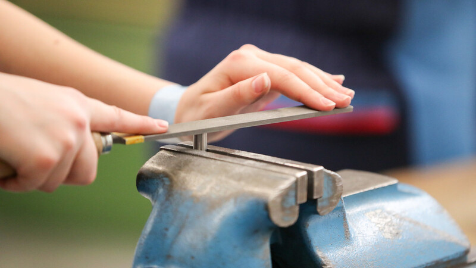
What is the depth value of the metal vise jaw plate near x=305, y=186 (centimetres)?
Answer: 55.1
